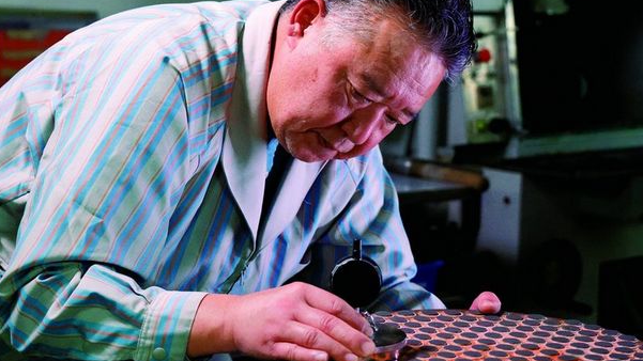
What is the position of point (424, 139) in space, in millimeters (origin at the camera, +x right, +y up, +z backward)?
(380, 152, -3695)

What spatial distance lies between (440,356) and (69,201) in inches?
22.9

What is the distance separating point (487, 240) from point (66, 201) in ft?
7.71

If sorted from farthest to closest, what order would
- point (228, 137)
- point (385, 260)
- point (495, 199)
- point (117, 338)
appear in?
point (495, 199) → point (385, 260) → point (228, 137) → point (117, 338)

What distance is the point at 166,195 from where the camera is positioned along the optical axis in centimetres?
144

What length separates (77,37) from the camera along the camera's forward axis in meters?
1.61

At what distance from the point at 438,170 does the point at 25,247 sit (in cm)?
209

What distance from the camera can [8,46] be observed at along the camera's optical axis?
10.5ft

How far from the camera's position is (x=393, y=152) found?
3.79 metres

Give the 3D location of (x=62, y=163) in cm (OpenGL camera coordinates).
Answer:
(-36, 2, -137)

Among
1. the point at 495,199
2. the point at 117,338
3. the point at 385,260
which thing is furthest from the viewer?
the point at 495,199

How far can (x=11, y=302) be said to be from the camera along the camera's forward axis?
1.43m

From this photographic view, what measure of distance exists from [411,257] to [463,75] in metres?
1.73

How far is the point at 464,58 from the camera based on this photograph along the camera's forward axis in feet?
5.18

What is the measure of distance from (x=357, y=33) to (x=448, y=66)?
0.59ft

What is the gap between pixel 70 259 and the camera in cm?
135

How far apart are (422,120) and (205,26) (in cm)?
217

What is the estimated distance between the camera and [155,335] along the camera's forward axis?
1.35 meters

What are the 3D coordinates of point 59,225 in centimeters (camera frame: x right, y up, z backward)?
(-36, -6, -135)

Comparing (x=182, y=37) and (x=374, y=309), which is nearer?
(x=182, y=37)

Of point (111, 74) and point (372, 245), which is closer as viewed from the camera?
point (111, 74)

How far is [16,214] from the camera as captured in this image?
1508mm

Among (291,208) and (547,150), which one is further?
(547,150)
